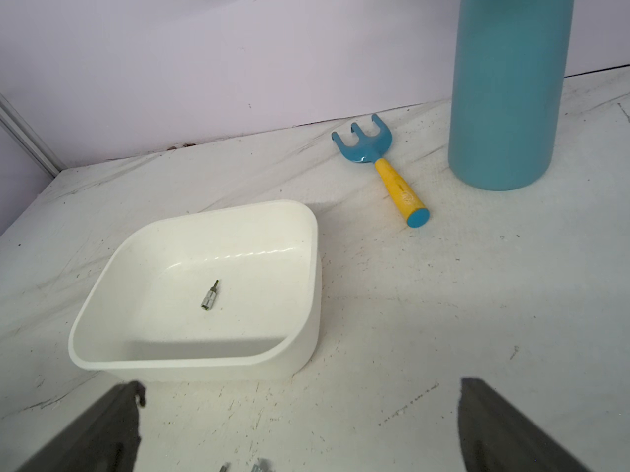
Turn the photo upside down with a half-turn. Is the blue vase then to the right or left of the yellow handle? left
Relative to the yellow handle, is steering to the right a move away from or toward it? toward
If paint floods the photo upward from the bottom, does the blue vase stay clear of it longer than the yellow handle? yes
